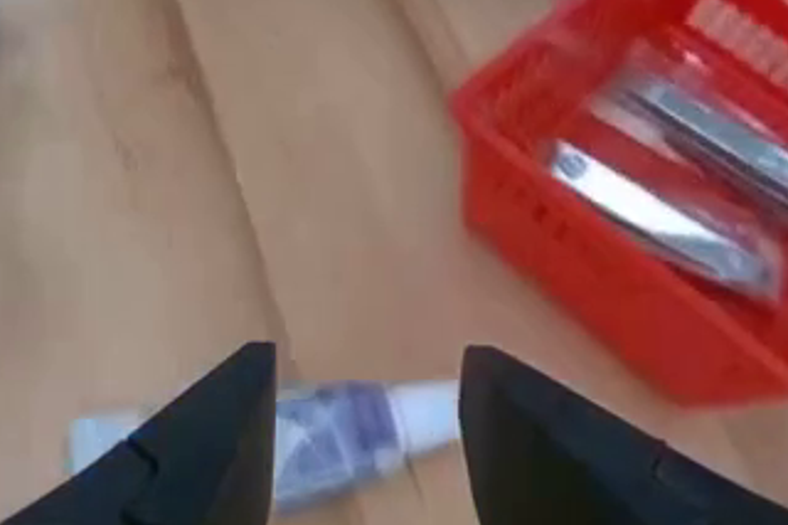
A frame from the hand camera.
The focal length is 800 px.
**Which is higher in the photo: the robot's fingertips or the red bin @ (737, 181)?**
The red bin @ (737, 181)

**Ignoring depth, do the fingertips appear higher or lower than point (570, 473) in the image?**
Higher

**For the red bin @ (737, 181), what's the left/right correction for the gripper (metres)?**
Right: 0.128 m

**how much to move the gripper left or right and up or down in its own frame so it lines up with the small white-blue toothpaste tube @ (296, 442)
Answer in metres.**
Left: 0.014 m / down: 0.060 m

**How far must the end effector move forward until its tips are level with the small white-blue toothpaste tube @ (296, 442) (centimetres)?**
6.9 cm

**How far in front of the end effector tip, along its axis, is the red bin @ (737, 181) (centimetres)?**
15.2 cm

